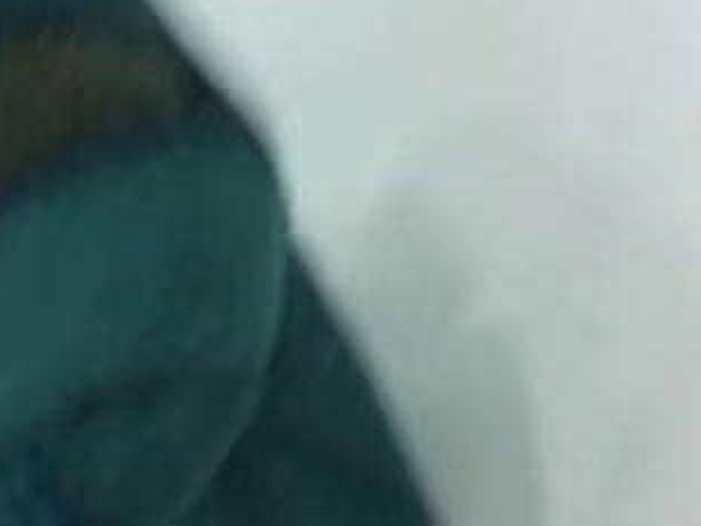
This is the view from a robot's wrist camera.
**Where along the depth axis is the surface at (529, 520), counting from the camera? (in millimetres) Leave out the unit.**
352

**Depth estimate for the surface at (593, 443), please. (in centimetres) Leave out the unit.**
36.0

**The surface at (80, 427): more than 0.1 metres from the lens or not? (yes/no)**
yes

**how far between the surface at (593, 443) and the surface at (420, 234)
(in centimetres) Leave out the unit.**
10.1

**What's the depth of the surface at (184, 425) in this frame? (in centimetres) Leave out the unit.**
25.1

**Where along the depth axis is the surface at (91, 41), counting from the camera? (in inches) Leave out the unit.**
10.6

